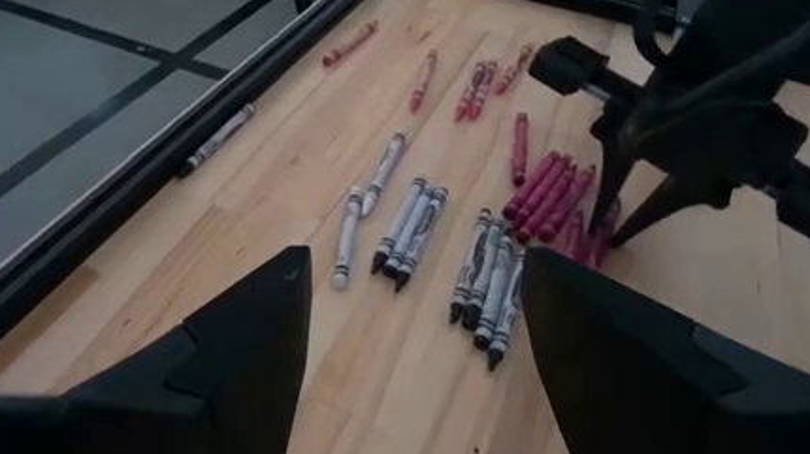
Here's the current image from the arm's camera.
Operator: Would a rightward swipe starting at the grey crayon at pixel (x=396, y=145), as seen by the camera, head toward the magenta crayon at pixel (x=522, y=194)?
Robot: yes
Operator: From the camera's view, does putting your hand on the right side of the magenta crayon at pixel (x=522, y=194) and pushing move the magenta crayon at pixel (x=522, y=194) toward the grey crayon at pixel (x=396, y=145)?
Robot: yes
